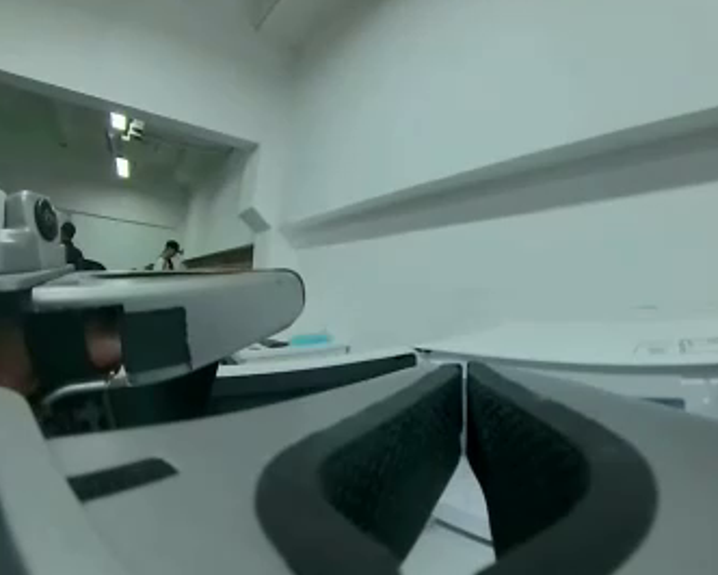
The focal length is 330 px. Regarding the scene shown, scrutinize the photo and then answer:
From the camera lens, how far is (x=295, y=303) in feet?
0.48

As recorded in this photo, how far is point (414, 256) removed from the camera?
137.9cm

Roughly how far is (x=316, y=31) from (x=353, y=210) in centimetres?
157.2

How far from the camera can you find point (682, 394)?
6.74 inches

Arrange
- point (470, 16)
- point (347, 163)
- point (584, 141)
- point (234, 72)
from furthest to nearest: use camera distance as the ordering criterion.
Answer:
point (234, 72) > point (347, 163) > point (470, 16) > point (584, 141)

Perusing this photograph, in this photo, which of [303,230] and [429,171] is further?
[303,230]

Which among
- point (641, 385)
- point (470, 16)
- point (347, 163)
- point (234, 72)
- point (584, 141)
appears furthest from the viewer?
point (234, 72)

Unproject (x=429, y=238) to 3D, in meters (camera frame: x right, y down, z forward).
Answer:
(0.280, -0.194, 1.303)

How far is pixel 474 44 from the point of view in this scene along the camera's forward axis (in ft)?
3.01

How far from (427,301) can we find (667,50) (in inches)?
46.90

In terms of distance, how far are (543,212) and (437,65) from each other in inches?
28.85

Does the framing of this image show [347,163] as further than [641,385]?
Yes

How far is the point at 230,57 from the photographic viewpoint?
2054 millimetres

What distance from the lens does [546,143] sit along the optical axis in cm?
73.6

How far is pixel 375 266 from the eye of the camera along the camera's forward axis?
1602mm

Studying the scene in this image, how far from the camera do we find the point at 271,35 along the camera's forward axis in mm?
2157

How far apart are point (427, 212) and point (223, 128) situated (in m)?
1.66

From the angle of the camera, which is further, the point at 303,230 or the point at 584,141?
the point at 303,230

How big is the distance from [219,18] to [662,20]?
273.5cm

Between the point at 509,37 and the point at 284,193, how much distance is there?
172.3 cm

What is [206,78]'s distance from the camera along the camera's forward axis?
6.586 feet

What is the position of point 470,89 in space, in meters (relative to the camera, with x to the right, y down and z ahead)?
(0.356, -0.682, 0.945)

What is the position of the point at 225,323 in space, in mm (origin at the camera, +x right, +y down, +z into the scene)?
(-48, 14, 124)
